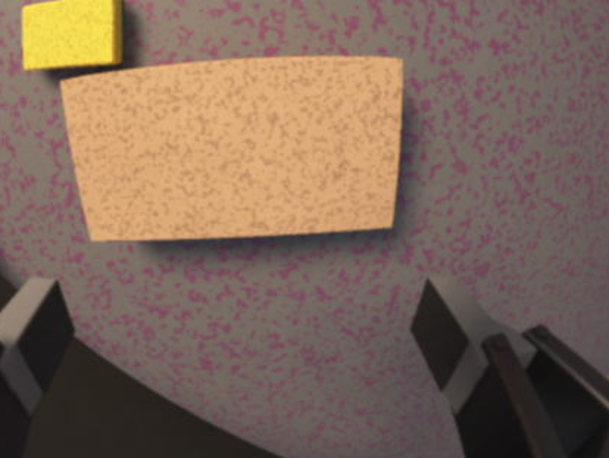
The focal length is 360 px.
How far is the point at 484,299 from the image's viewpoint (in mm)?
448

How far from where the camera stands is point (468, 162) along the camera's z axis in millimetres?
350

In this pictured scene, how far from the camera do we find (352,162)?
267 millimetres

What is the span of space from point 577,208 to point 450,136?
0.844 ft

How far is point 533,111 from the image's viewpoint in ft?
1.10

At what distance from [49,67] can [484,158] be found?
426 mm

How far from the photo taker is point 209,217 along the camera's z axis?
0.887 feet

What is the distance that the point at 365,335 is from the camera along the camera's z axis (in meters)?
0.44

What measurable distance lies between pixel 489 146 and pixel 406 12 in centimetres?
16.2

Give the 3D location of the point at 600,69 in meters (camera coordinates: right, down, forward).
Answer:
(0.388, -0.178, 0.325)

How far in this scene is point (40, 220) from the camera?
12.19 inches

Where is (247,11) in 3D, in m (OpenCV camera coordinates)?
(-0.041, -0.177, 0.256)

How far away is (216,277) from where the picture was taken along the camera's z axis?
36.8 cm
